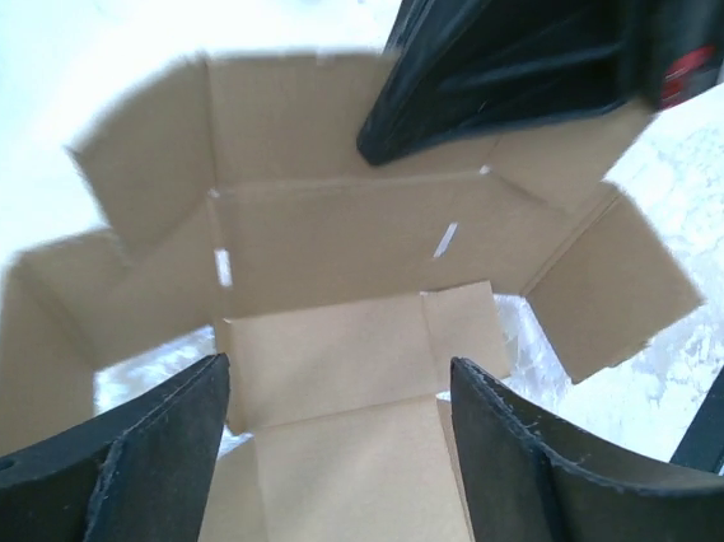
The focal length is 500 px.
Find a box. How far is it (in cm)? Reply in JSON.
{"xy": [341, 275], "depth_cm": 24.9}
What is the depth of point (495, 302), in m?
0.30
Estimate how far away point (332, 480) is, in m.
0.25
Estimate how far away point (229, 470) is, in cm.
24.3
